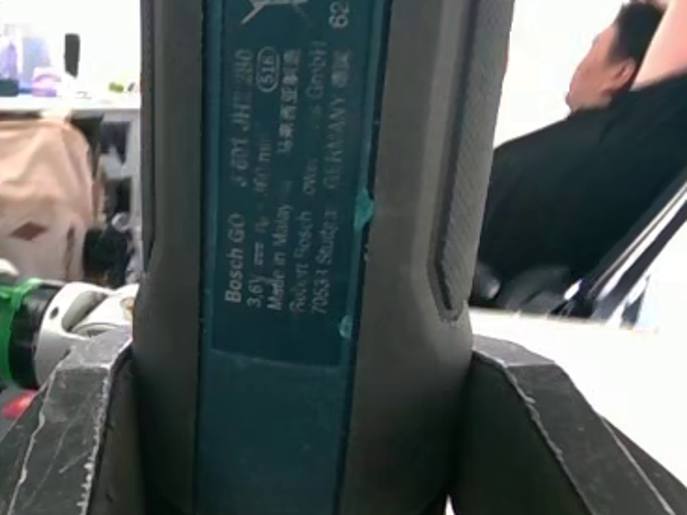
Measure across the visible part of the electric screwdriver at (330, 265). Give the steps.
Real span ~ 3.2 cm
Edges: (145, 263), (472, 267)
Span in the image = sqrt((472 - 145)**2 + (267 - 263)**2) = 327 px
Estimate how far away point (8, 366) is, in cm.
36.1
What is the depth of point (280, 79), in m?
0.06
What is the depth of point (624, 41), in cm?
117.2
